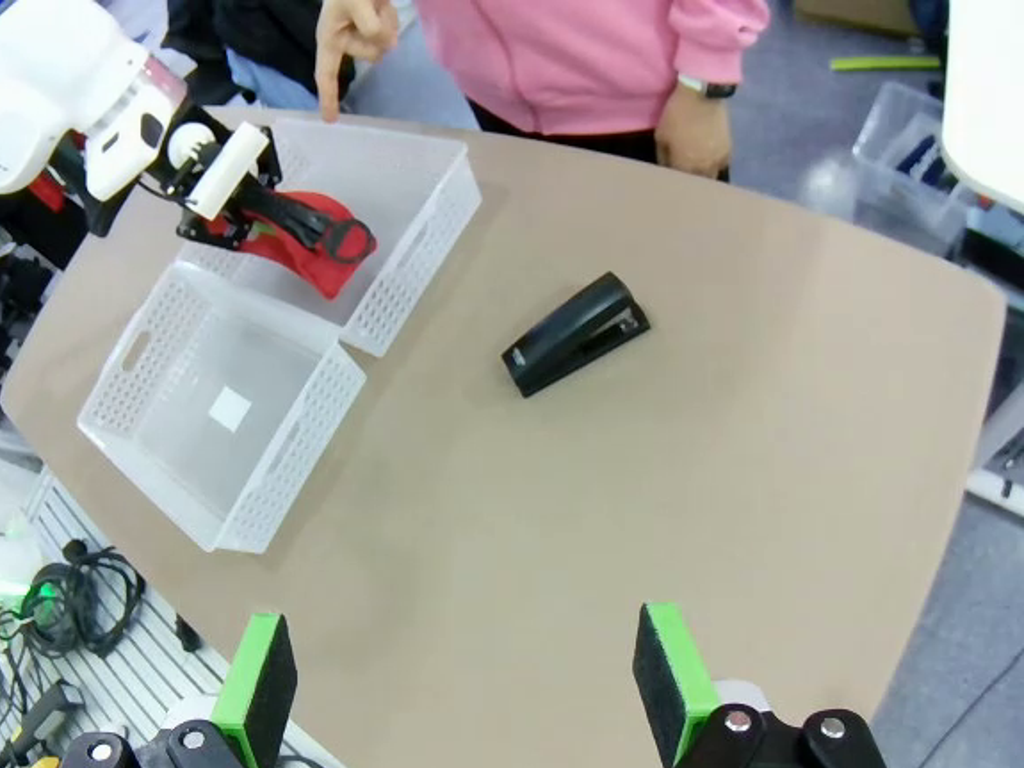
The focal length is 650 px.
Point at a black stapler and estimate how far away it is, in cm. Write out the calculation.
Position in the image: (602, 316)
Opposite edges: (507, 369), (633, 298)
Size in pixels = √((633 - 507)² + (369 - 298)²) = 145 px
Actual size ≈ 11.1 cm
Depth = focal length × actual size / size in pixels = 650 × 11.1 / 145 = 49.8 cm
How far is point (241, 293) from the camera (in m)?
0.602
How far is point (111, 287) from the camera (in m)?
0.844
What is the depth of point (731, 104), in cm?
162.0
